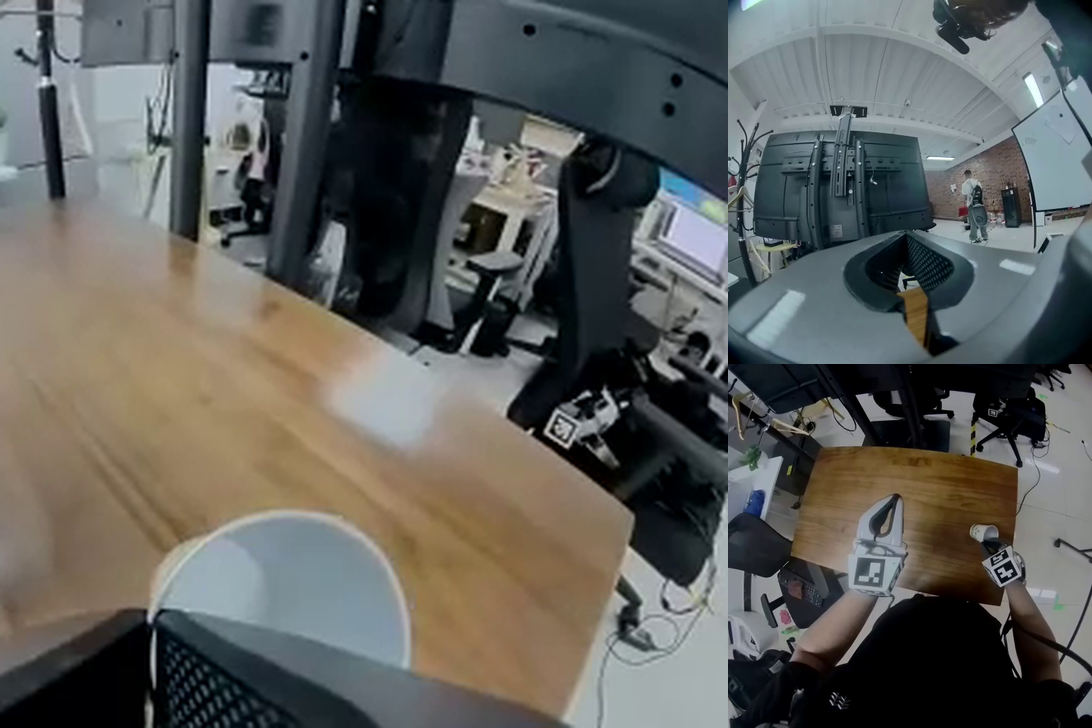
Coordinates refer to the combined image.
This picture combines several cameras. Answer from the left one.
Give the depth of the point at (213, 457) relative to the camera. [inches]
roughly 9.8 inches

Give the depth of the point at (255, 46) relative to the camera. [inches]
roughly 20.0 inches

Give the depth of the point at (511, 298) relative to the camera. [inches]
roughly 80.3 inches

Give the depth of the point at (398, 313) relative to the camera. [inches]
roughly 39.8 inches

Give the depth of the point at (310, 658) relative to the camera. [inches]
roughly 3.1 inches

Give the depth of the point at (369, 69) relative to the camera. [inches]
roughly 18.8 inches

